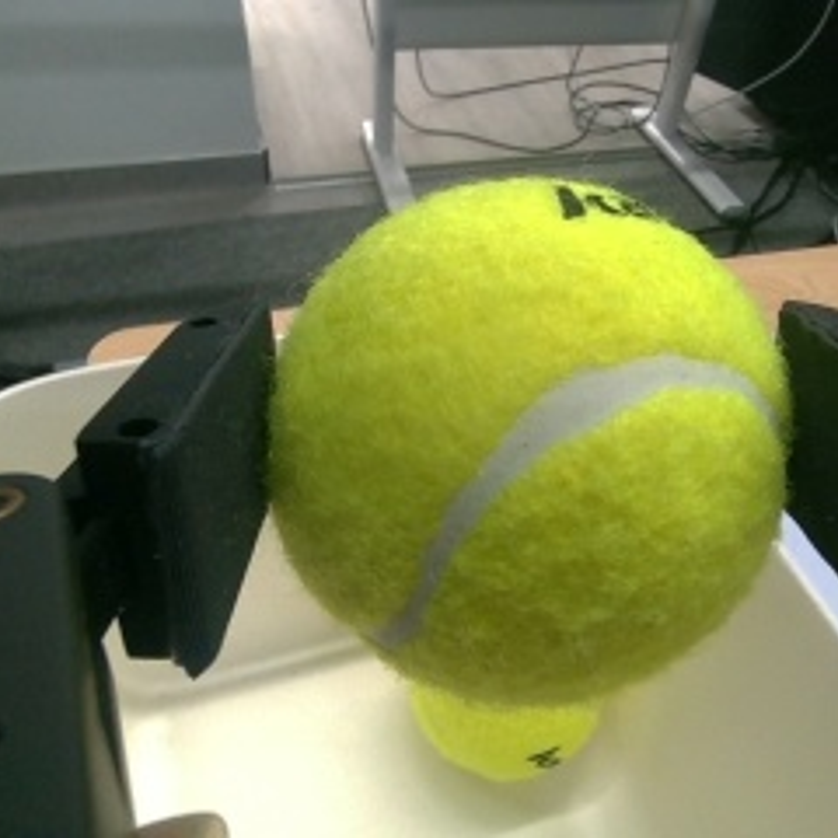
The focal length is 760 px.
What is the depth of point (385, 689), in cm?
28.3
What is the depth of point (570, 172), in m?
1.881
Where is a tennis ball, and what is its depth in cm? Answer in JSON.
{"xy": [528, 406], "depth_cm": 6.6}
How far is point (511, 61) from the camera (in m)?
2.308
